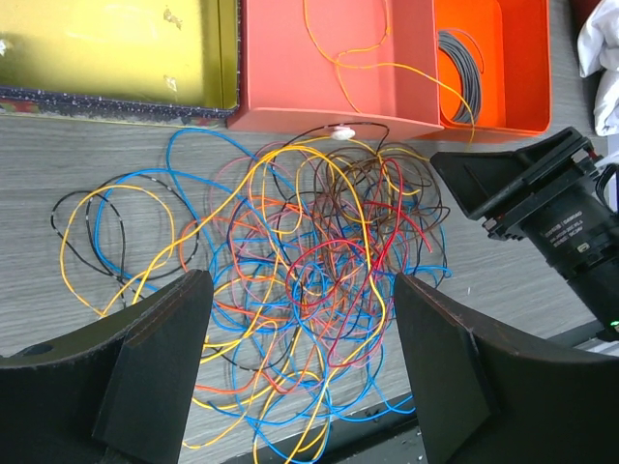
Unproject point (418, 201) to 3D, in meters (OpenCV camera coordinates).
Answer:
(0.118, -0.036, 0.414)

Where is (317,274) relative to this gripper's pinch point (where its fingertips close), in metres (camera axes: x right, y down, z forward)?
(0.010, 0.018, 0.197)

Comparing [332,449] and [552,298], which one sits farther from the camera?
[552,298]

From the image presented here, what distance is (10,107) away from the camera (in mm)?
229

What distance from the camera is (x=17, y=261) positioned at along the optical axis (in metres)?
0.246

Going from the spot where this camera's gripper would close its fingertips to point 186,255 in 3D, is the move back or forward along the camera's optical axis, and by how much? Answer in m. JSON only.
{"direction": "forward", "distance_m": 0.149}

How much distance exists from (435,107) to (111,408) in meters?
0.349

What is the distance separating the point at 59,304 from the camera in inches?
10.15

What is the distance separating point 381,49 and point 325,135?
0.119 metres

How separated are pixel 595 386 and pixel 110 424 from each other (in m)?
0.081

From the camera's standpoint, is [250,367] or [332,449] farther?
[332,449]

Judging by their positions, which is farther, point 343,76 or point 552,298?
point 552,298

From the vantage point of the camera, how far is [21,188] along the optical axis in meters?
0.247

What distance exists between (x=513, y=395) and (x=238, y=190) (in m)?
0.253

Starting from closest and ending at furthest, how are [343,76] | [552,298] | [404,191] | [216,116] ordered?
[216,116] → [343,76] → [404,191] → [552,298]

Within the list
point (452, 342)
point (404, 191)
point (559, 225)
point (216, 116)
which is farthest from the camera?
point (404, 191)

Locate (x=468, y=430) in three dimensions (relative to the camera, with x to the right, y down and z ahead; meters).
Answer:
(0.034, 0.042, 0.081)

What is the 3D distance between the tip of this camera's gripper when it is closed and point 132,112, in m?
0.179

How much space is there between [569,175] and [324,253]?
20.2 centimetres

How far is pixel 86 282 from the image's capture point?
0.871ft

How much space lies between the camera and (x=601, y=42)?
0.529 meters

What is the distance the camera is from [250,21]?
12.53 inches

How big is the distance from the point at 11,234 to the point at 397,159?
1.097 feet

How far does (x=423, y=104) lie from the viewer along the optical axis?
1.183ft

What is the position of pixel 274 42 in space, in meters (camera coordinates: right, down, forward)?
(-0.032, -0.168, 0.329)

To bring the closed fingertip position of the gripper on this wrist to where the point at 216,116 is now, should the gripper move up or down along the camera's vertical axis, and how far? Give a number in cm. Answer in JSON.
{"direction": "up", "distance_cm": 10.0}

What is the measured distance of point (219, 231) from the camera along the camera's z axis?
0.310 meters
